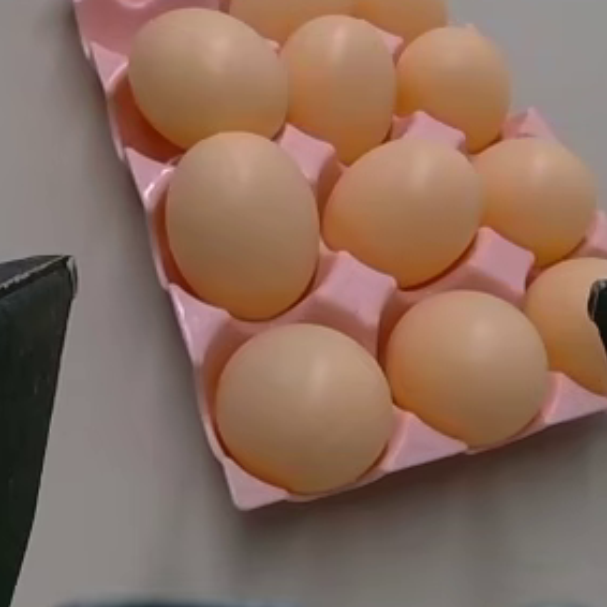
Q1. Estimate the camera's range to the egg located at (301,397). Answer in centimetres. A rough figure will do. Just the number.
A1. 19

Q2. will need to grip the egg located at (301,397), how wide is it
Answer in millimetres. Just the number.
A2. 40

